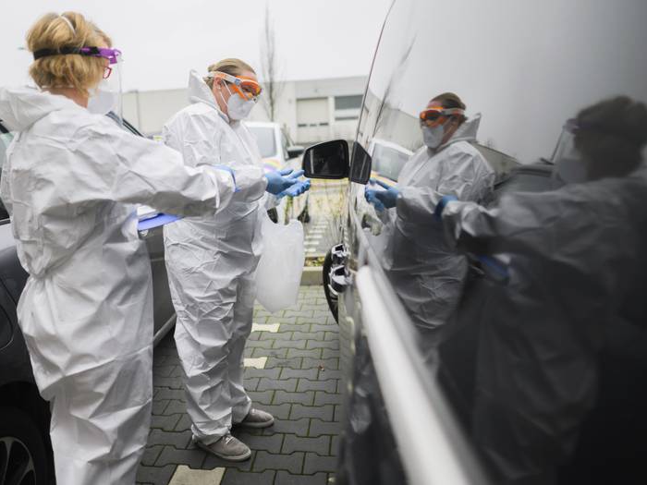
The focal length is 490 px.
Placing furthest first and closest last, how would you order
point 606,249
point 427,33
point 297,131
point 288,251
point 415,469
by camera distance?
point 297,131
point 288,251
point 427,33
point 415,469
point 606,249

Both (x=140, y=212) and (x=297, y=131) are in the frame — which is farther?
(x=297, y=131)

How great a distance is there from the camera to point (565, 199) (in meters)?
0.50

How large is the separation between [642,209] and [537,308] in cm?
13

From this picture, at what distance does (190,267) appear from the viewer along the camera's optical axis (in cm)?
226

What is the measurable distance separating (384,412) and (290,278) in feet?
6.27

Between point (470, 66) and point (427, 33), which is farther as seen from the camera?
point (427, 33)

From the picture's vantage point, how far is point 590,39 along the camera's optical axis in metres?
0.51

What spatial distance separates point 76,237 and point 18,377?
27.0 inches

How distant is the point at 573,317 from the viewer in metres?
0.45

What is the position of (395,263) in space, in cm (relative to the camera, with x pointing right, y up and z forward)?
(14, -4, 93)

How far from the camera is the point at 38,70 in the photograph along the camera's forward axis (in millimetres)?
1492

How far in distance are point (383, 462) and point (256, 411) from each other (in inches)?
84.4

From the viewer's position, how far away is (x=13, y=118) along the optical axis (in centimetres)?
142

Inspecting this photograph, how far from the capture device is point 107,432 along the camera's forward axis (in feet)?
5.05

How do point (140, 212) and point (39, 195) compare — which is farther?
point (140, 212)

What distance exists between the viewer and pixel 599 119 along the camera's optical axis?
18.9 inches

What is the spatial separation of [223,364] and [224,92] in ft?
4.33

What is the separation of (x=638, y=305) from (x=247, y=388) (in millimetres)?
2957

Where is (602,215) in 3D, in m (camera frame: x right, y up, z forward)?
(0.25, 0.02, 0.46)

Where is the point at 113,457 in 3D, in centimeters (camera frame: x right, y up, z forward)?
(-68, -70, 157)

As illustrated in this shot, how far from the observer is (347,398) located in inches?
41.9

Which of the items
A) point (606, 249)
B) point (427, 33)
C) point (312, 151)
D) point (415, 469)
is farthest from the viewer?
point (312, 151)
